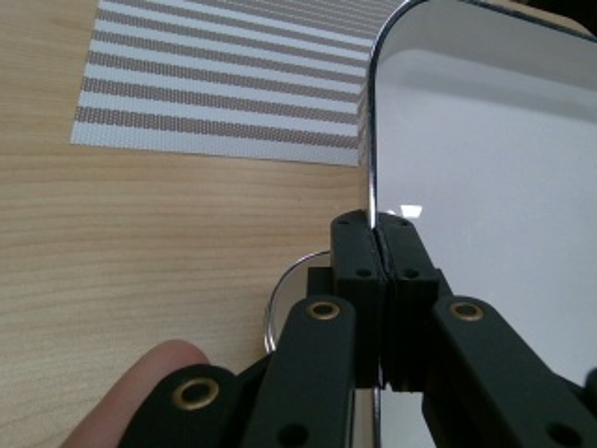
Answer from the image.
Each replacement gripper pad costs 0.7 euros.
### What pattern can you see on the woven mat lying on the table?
Light and brownish-grey stripes

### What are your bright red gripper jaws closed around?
My gripper jaws are black, not red, and they are closed on the rim of a white container.

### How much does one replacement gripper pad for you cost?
0.7 euros

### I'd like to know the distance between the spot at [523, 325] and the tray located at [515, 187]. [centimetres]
5.4 cm.

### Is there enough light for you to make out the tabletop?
Yes, it's well enough lit

